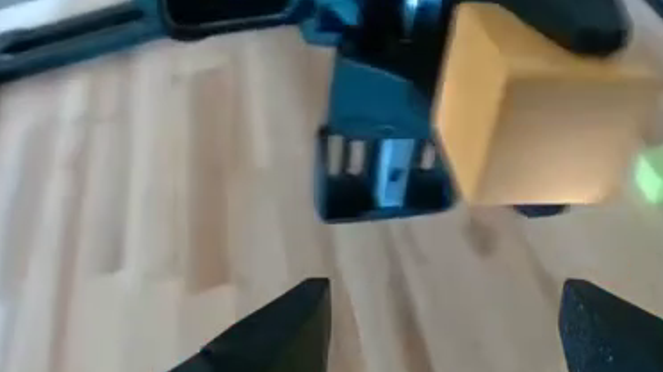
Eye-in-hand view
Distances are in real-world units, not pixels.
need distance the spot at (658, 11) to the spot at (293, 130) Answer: It comes to 38.8cm.
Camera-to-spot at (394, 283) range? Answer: 42.8cm.
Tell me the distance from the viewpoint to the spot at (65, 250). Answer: Approximately 53.7cm.
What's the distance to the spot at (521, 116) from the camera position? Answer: I'd estimate 9.5cm.
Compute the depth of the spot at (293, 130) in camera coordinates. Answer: It's 56.8cm away.
